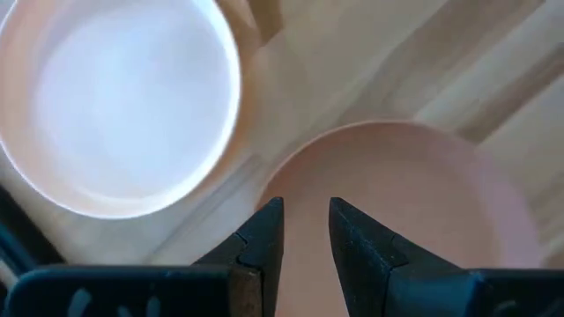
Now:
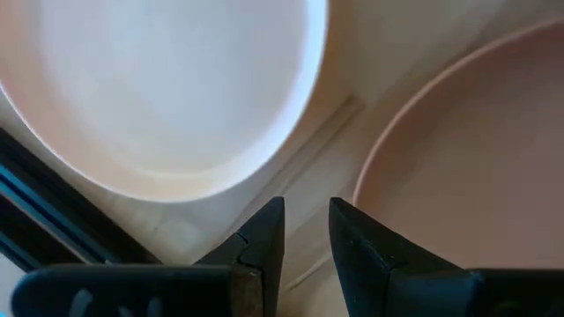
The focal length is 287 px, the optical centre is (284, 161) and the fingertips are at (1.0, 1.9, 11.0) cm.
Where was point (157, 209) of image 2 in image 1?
[94, 226]
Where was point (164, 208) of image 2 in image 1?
[101, 225]
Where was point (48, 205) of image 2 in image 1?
out of view
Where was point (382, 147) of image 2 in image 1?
[275, 179]
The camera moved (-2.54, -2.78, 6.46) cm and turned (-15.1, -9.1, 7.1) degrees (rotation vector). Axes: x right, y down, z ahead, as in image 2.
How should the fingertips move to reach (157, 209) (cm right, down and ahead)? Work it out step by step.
In image 1: (94, 226)
Lens distortion: small
With the camera's turn undone = (94, 226) rotated by (15.1, 9.1, -7.1) degrees = (162, 165)
Shift in y = 165 - 209 = -44 px
Pixels from centre = 165 - 161 = 4 px
Depth = (focal length * move down - pixels from centre * move ahead) / shift = (287 * (-2.78) - 4 * 6.46) / (-44) = (-797.86 - 25.84) / (-44) = -823.7 / (-44) = 18.7 cm
Right of the camera = (x - centre x) * depth / focal length = (157 - 284) * 18.7 / 287 = -8.3 cm
Down from the camera = (y - centre y) * depth / focal length = (209 - 161) * 18.7 / 287 = 3.1 cm
Offset = (right, down, depth) - fingertips = (-8.3, 3.1, 18.7) - (1.0, 1.9, 11.0) = (-9.3, 1.2, 7.7) cm
Between the fingers? no
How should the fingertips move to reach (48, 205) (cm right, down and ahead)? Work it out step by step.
In image 1: out of view, so can't triangulate
Estimated depth: about 19.6 cm
Right of the camera: about -16.3 cm
Down from the camera: about 3.1 cm
Offset = (right, down, depth) - fingertips = (-16.3, 3.1, 19.6) - (1.0, 1.9, 11.0) = (-17.3, 1.2, 8.6) cm
Between the fingers? no
